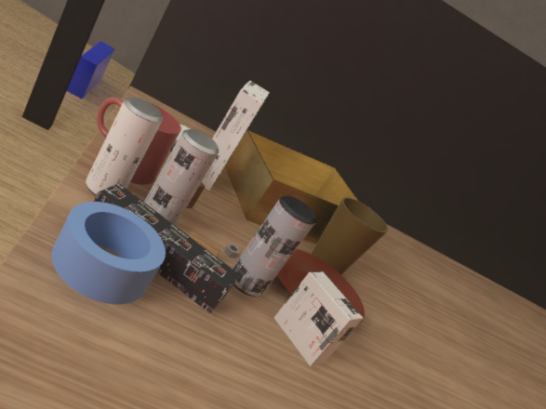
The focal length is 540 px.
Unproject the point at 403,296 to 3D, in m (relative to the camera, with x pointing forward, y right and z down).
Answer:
(0.980, 0.227, 0.163)

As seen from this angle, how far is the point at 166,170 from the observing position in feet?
2.24

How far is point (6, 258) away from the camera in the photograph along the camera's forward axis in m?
0.51

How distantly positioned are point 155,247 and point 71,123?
2.41 meters

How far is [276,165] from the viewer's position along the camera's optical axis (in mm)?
1050

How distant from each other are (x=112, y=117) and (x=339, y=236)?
43.6 cm

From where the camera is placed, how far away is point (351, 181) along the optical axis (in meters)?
1.36

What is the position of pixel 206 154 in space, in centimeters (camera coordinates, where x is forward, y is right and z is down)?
(66.4, -8.3, -6.2)

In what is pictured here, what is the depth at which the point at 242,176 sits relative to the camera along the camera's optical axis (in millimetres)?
944

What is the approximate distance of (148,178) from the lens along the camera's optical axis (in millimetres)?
784

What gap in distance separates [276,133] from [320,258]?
1.591ft

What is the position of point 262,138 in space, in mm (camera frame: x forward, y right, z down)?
(1007, -19, -122)

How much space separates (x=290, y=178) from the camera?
1.08m

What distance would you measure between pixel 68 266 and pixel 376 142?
933mm

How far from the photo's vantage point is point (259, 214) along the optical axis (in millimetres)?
883

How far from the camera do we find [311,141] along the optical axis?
1.31 meters

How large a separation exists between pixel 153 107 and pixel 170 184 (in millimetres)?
101
